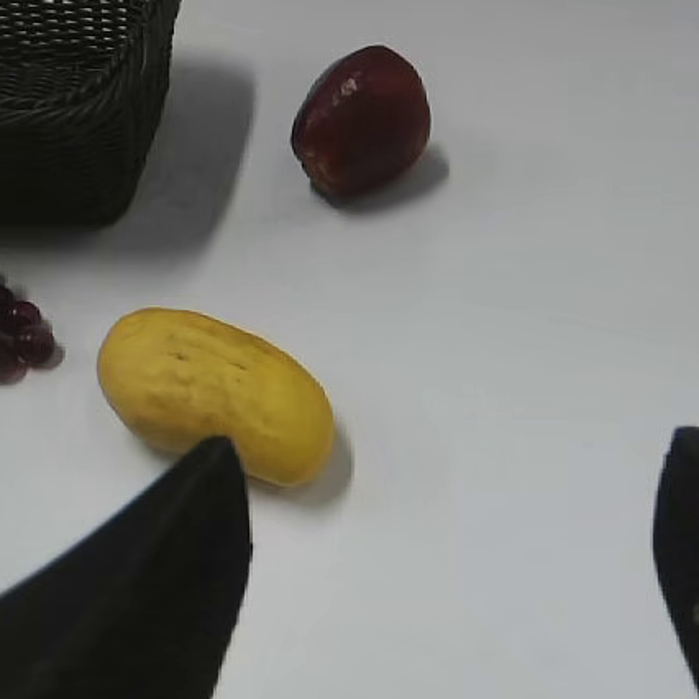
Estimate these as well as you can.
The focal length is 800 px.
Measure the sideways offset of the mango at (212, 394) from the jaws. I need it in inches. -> About 4.0 in left.
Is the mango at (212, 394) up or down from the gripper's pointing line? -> It's down.
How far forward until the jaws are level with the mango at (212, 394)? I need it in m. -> 0.203 m forward.
